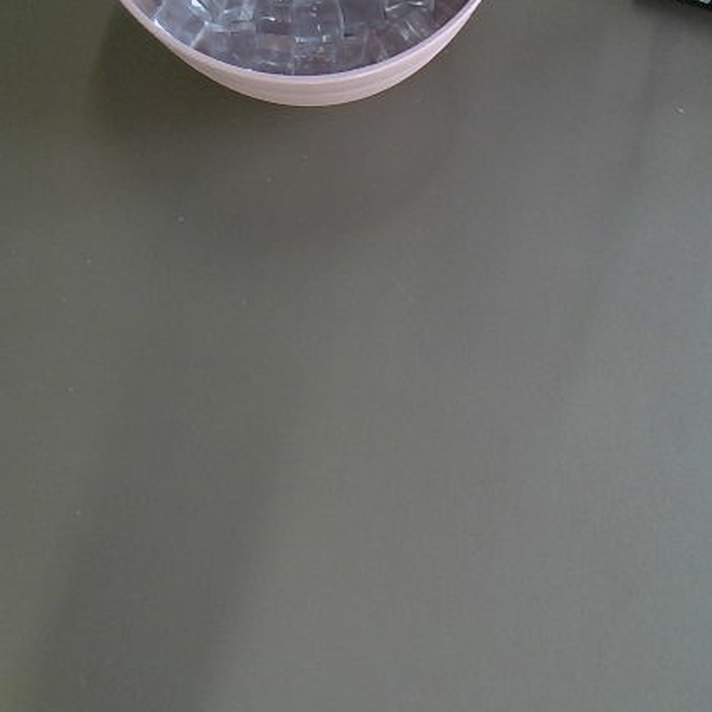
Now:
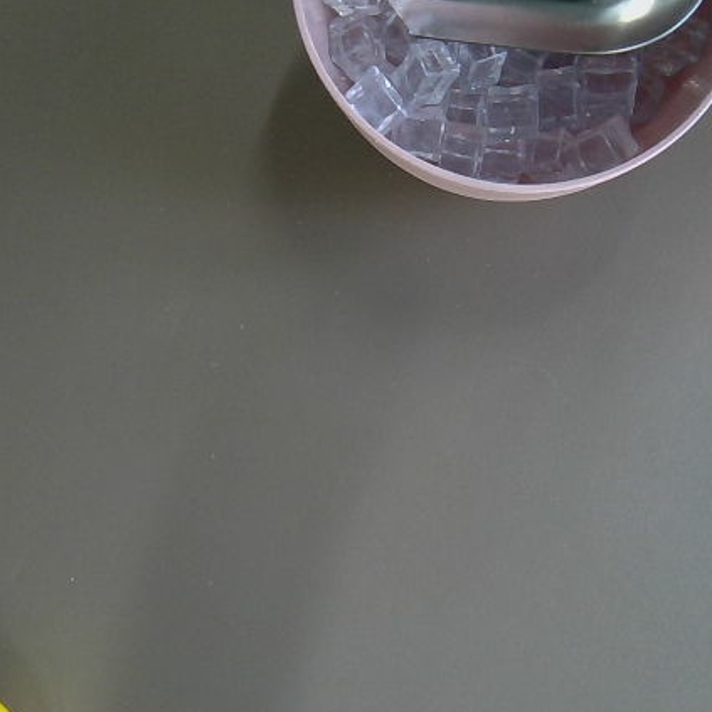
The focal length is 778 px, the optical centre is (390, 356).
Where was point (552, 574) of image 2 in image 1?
[414, 468]
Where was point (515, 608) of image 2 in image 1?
[381, 504]
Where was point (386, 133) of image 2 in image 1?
[196, 47]
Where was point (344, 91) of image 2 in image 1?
[149, 13]
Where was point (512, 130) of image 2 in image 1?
[323, 38]
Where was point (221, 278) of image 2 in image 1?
[65, 216]
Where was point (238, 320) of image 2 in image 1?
[85, 255]
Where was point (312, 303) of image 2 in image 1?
[157, 232]
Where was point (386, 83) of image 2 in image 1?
[193, 1]
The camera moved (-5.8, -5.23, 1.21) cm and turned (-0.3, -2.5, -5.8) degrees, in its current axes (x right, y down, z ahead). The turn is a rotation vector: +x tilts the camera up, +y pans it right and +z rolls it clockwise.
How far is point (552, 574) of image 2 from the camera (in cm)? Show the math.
In image 1: (414, 468)
Lens distortion: small
Corrected for the turn = (414, 468) rotated by (0.3, 2.5, 5.8) degrees = (437, 468)
Disparity in x = 437 - 552 = -115 px
Pixels from centre = 437 - 390 = 47 px
Depth = (focal length * move right - pixels from centre * move ahead) / disparity = (778 * (-5.8) - 47 * 1.21) / (-115) = (-4512.4 - 56.87) / (-115) = -4569.27 / (-115) = 39.7 cm
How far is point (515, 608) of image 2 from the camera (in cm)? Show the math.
In image 1: (381, 504)
Lens distortion: small
Corrected for the turn = (381, 504) rotated by (0.3, 2.5, 5.8) degrees = (400, 500)
Disparity in x = 400 - 515 = -115 px
Pixels from centre = 400 - 390 = 10 px
Depth = (focal length * move right - pixels from centre * move ahead) / disparity = (778 * (-5.8) - 10 * 1.21) / (-115) = (-4512.4 - 12.1) / (-115) = -4524.5 / (-115) = 39.3 cm
